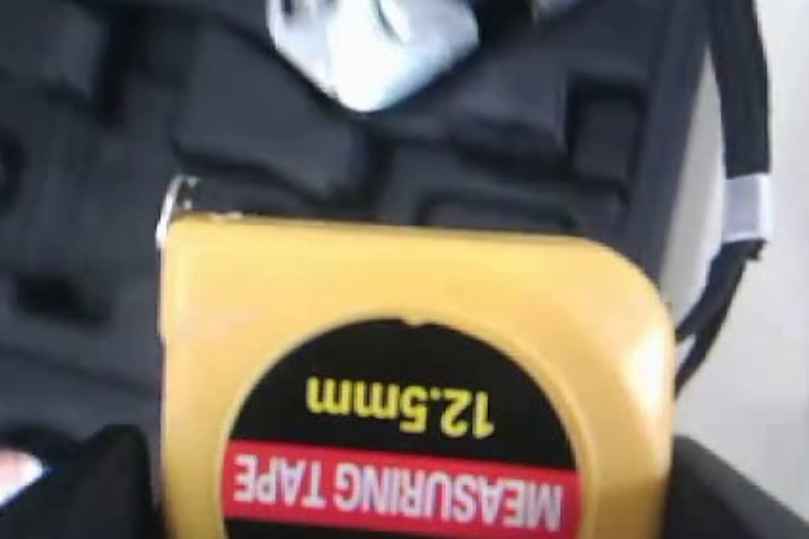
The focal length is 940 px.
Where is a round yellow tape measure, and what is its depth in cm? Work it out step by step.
Position in the image: (417, 446)
Edge pixels: (164, 460), (662, 493)
Apparent span = sqrt((662 - 164)**2 + (493 - 460)**2) = 499 px
Physical span ~ 5.7 cm
Depth = focal length * physical span / apparent span = 940 * 5.7 / 499 = 10.7 cm
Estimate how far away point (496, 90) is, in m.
0.22
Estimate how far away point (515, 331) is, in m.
0.10
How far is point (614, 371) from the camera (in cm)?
10.4
